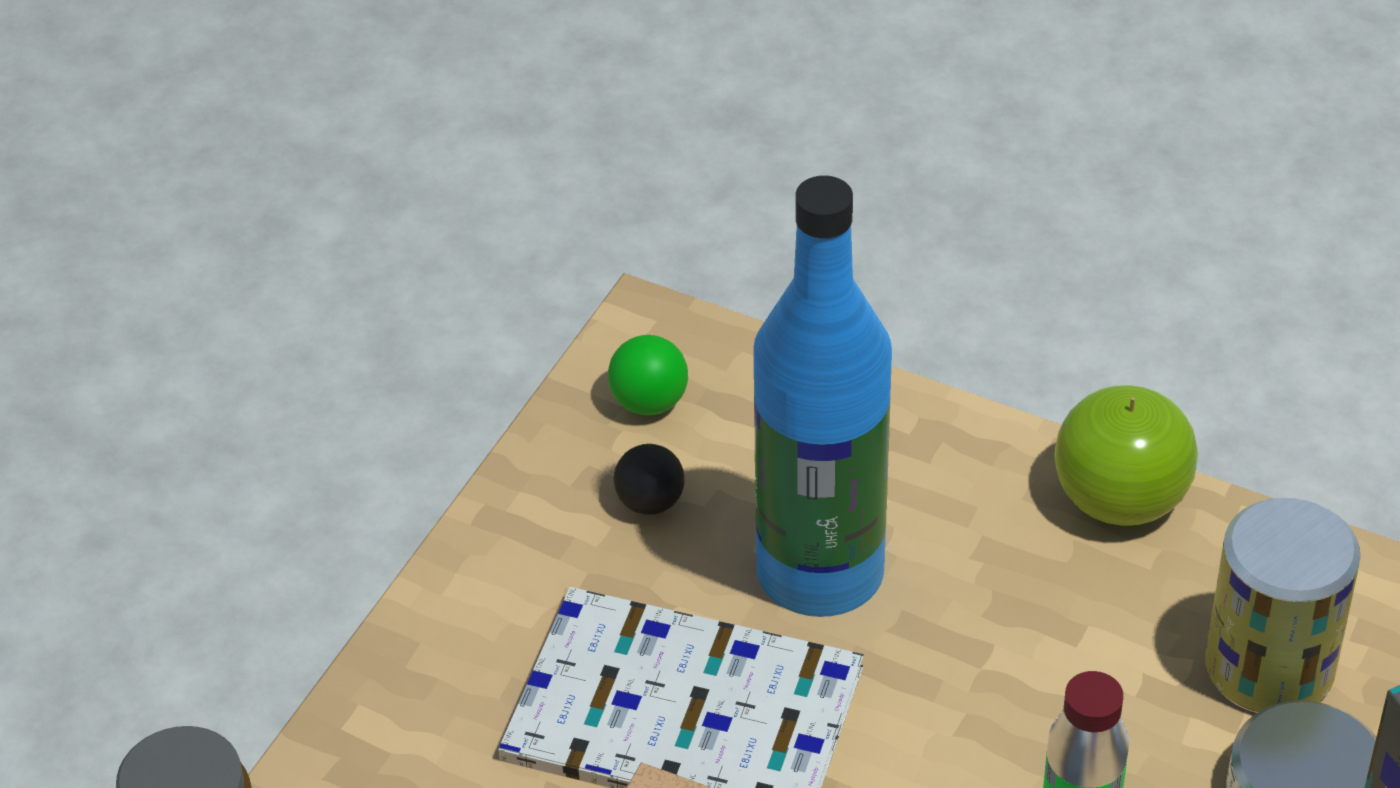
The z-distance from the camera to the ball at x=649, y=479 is 1.77 m.
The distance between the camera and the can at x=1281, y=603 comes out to 1.61 m.
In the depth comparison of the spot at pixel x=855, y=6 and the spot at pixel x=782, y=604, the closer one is the spot at pixel x=782, y=604.
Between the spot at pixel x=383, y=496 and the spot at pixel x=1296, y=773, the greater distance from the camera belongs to the spot at pixel x=383, y=496.
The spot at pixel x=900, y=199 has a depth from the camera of 3.14 m.
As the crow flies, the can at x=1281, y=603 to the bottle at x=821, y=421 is 0.27 m.
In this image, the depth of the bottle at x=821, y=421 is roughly 1.62 m.
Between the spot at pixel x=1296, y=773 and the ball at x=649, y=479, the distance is 0.42 m.
